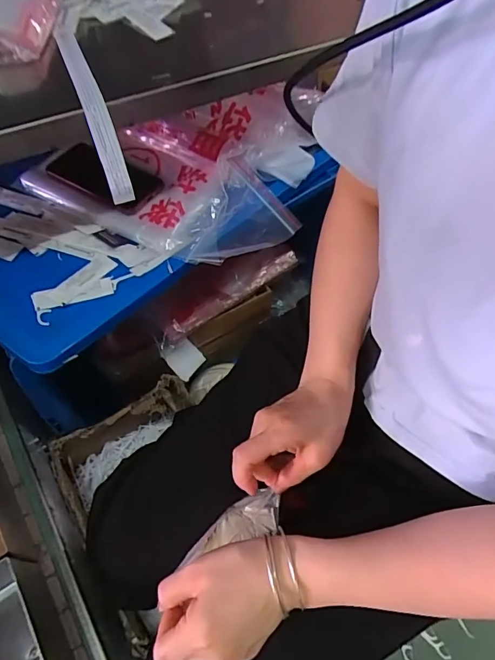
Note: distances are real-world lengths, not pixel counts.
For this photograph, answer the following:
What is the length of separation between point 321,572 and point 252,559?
51mm

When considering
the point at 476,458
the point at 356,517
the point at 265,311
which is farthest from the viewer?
the point at 265,311

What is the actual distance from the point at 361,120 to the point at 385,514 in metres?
0.35

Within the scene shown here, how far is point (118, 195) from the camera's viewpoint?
44.0 cm

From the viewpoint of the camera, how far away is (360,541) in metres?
0.33

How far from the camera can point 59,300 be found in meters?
0.52

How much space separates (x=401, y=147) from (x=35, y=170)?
55.7 centimetres

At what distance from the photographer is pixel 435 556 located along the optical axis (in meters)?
0.30

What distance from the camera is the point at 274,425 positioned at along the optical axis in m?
0.36

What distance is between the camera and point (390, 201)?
0.943 ft

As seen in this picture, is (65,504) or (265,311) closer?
(65,504)

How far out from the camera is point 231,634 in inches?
11.79

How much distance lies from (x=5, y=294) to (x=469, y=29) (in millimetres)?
536

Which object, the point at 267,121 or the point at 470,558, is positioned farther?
the point at 267,121

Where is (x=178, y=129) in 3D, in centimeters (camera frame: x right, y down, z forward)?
(-10.1, -29.2, 62.3)

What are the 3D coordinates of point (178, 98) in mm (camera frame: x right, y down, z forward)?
(-76, -256, 472)

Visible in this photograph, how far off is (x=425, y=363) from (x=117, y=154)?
35.8 cm

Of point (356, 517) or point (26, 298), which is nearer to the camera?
point (356, 517)

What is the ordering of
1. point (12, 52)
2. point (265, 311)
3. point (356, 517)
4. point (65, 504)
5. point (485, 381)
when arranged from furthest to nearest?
point (265, 311), point (65, 504), point (12, 52), point (356, 517), point (485, 381)

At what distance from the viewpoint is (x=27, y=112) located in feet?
1.71

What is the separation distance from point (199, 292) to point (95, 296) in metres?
0.27

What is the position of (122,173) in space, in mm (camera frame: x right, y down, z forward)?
(-127, -160, 438)

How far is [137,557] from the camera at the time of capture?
1.425 ft
